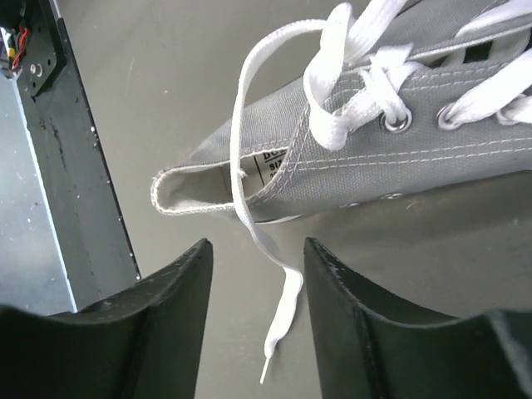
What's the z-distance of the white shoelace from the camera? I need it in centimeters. Approximately 9.9cm
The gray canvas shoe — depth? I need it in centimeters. Approximately 9.8cm
